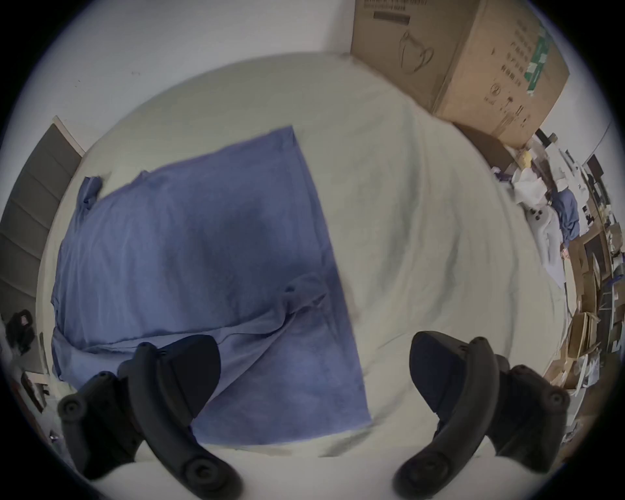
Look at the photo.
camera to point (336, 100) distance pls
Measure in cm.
26.2 centimetres
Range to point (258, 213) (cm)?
17.7 centimetres
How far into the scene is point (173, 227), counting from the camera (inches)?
6.8 inches
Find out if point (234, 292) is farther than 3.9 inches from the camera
yes
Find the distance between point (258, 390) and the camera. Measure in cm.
12.2 centimetres
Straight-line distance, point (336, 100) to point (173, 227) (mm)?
329 millimetres
